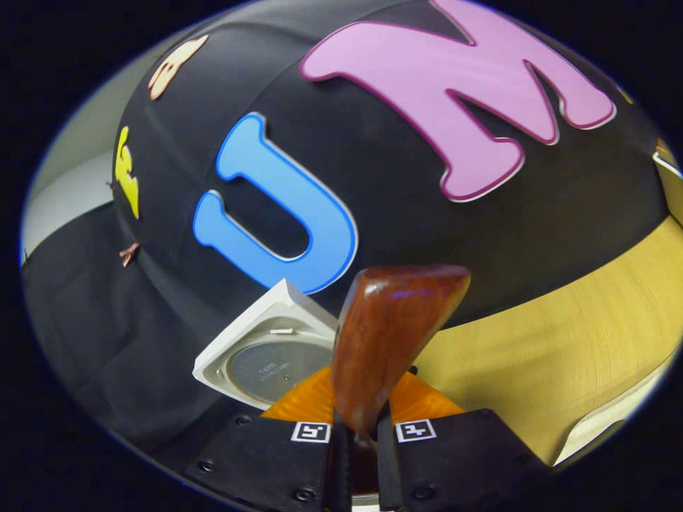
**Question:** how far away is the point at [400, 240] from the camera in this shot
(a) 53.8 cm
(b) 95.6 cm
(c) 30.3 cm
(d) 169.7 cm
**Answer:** (c) 30.3 cm

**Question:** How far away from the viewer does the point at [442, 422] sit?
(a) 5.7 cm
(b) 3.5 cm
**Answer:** (a) 5.7 cm

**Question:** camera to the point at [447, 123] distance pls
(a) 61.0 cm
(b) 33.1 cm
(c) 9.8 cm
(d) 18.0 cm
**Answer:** (d) 18.0 cm

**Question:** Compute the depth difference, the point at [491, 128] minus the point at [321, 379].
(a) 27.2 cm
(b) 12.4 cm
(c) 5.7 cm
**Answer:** (c) 5.7 cm

